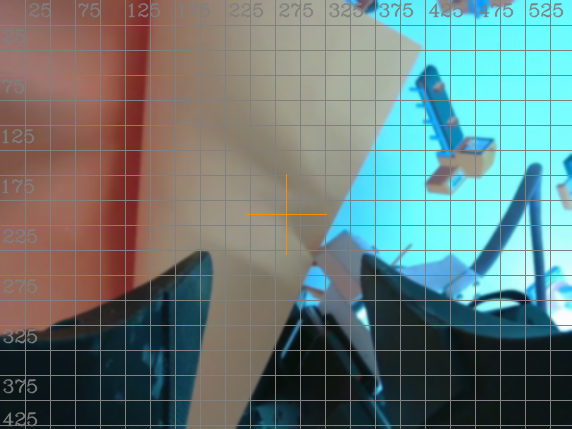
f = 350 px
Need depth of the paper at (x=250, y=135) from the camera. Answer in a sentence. That's 171 millimeters.
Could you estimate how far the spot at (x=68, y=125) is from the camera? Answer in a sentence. The depth is 177 millimeters.
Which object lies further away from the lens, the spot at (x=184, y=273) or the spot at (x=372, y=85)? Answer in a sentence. The spot at (x=372, y=85) is further.
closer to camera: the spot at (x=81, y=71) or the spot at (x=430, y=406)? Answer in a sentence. The spot at (x=430, y=406) is closest.
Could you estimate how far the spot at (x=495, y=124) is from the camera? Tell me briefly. Depth: 649 millimeters.
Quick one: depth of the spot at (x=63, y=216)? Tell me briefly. 182 millimeters from the camera.
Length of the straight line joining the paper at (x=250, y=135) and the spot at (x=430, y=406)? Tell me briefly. Close to 133 millimeters.
